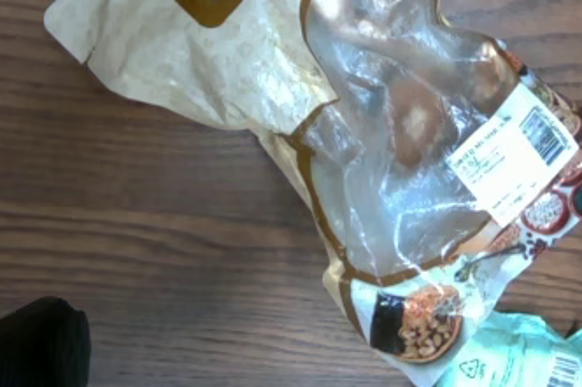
> From the camera's view, to which side is the gripper displaced from the mint-green pack, left or right?
Left
> If only the gripper can be moved, which way, right or left, should it go in the camera image to line up with the mint-green pack?
Right
